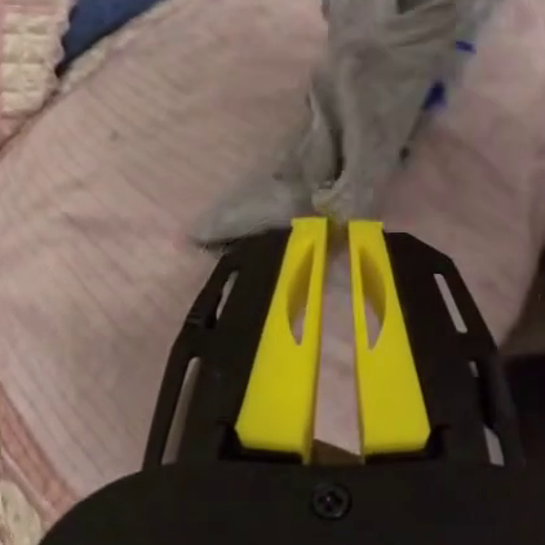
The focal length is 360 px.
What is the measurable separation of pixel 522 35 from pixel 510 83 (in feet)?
0.399

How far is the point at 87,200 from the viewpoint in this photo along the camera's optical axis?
0.384 metres

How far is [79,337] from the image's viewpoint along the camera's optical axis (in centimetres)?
33.6

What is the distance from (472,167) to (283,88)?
0.748 feet

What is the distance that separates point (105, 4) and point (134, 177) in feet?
1.175

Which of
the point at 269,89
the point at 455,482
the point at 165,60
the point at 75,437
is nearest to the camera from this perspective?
the point at 455,482

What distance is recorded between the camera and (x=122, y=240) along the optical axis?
14.10 inches

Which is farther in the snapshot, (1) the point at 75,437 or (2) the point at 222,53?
(2) the point at 222,53

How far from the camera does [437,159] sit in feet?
1.034

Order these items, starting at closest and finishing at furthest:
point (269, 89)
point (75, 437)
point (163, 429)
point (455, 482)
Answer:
1. point (455, 482)
2. point (163, 429)
3. point (75, 437)
4. point (269, 89)

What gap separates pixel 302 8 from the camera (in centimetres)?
43.3

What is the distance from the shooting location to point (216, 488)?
0.182 ft

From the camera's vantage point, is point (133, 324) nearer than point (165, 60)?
Yes

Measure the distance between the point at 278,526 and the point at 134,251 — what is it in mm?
336

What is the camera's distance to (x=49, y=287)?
1.185 ft

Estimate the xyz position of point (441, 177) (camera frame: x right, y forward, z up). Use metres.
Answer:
(0.158, 0.309, 0.088)

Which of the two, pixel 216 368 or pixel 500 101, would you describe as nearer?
pixel 216 368

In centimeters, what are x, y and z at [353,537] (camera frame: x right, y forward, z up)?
(1.0, 4.7, -4.1)

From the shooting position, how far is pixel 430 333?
7.9 cm

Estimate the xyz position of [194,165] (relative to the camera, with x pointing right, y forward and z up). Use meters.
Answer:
(-0.084, 0.367, 0.109)

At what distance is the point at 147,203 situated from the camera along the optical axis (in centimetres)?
36.6

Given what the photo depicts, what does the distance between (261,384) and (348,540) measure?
37mm

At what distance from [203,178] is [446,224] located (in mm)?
240
